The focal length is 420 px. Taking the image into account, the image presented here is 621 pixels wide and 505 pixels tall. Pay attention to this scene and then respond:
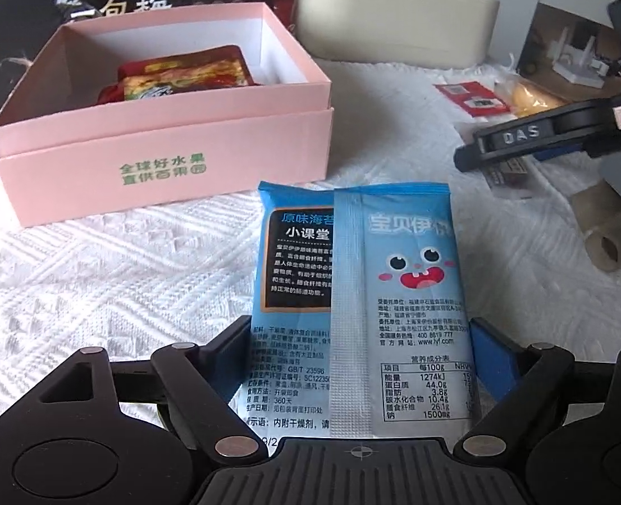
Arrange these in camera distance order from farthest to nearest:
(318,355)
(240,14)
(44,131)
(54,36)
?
(240,14) > (54,36) > (44,131) > (318,355)

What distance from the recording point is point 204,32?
1.125 ft

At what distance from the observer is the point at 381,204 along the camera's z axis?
16.9cm

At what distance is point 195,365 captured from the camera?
98 millimetres

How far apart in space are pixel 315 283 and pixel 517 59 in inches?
49.77

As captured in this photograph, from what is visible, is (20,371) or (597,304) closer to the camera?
(20,371)

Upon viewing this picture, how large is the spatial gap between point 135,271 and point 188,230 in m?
0.040

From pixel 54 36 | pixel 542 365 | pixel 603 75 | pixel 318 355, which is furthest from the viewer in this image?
pixel 603 75

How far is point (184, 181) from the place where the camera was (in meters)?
0.232

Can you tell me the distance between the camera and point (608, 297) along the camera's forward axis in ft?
0.664

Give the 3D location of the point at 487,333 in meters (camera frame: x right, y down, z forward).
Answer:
(0.054, 0.026, 0.120)

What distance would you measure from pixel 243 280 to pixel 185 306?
0.100 ft

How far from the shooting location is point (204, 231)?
228mm

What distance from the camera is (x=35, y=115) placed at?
0.780ft

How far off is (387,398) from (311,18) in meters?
0.402

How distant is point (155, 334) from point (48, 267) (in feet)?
0.277

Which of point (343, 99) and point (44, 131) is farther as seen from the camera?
point (343, 99)

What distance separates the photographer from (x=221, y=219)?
0.773ft

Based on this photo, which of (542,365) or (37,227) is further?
(37,227)

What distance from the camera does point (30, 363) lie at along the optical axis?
0.499 ft

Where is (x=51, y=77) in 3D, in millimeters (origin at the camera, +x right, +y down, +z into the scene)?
(-216, -135, 273)

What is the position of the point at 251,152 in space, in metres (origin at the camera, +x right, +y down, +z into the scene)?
(-0.034, -0.056, 0.233)

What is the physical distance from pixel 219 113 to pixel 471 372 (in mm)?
173
